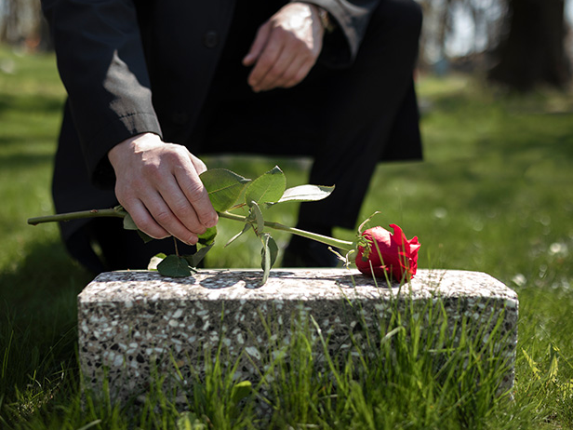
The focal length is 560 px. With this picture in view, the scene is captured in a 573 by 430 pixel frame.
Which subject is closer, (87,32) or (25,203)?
(87,32)

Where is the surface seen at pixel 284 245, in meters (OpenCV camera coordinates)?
(-0.01, 0.15, 2.70)

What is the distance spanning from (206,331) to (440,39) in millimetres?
28848

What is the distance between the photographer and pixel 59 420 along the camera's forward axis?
3.60 ft

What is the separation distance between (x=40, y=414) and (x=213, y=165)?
387cm

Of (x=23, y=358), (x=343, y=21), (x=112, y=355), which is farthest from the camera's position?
(x=343, y=21)

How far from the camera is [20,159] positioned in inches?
192

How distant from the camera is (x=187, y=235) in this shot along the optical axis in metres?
1.19

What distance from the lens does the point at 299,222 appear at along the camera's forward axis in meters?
2.25

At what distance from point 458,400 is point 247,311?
0.43m

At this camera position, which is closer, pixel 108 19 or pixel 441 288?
pixel 441 288

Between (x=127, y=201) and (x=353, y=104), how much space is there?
115 centimetres

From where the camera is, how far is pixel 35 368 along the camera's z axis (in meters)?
1.25

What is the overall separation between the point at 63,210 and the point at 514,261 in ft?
6.32

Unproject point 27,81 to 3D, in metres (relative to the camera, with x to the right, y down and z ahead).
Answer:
(-4.78, -2.47, 10.03)

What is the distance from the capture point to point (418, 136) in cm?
234

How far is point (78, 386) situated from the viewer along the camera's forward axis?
1.20m

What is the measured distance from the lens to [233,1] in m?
1.88

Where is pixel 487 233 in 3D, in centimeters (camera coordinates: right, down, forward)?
(109, 10, 312)

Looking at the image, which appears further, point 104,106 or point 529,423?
point 104,106

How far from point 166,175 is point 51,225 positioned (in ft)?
7.03

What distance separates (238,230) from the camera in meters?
3.05

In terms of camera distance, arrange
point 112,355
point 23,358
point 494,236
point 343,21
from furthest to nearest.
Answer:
point 494,236 > point 343,21 > point 23,358 > point 112,355
